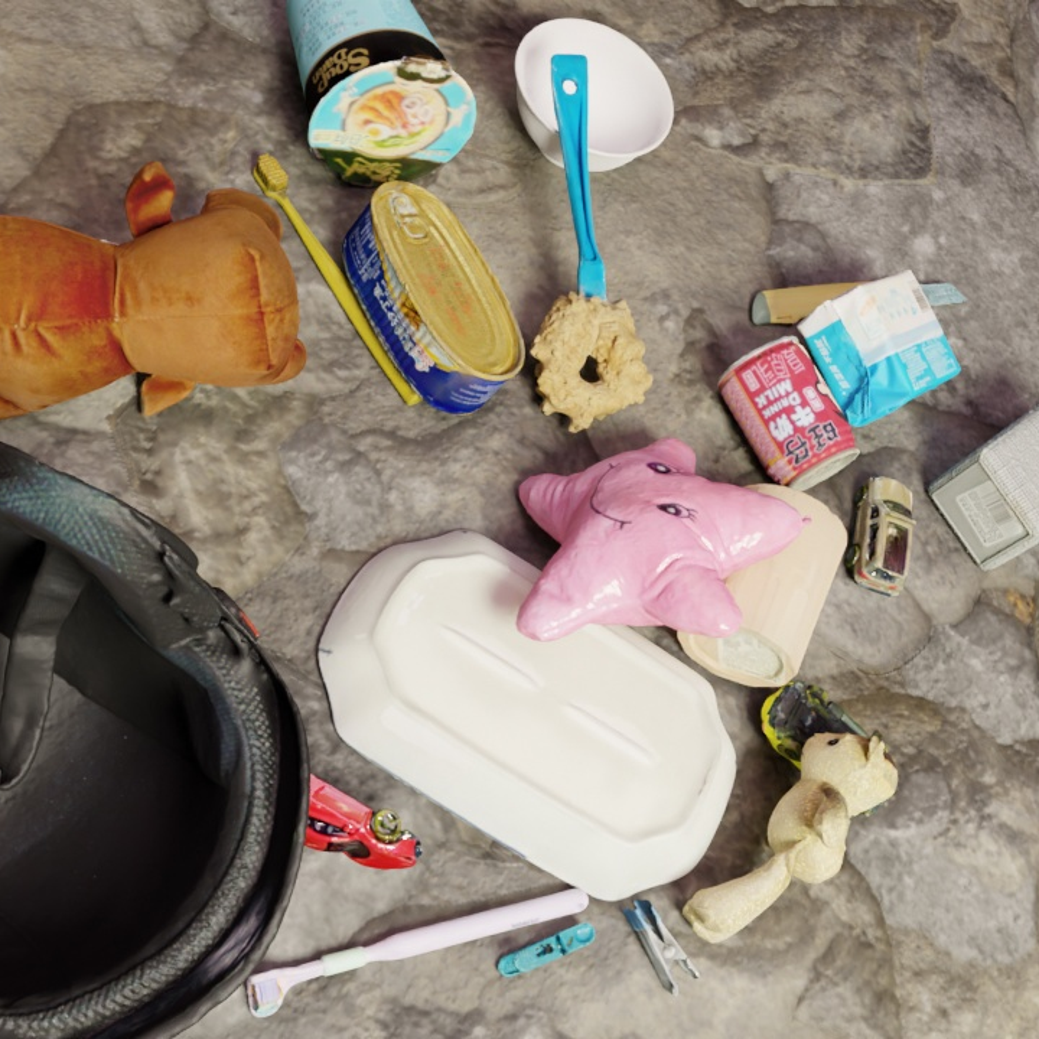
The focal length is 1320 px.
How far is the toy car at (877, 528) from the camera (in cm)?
93.6
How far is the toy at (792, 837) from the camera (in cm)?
78.1
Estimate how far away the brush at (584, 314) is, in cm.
87.8
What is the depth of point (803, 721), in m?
0.831
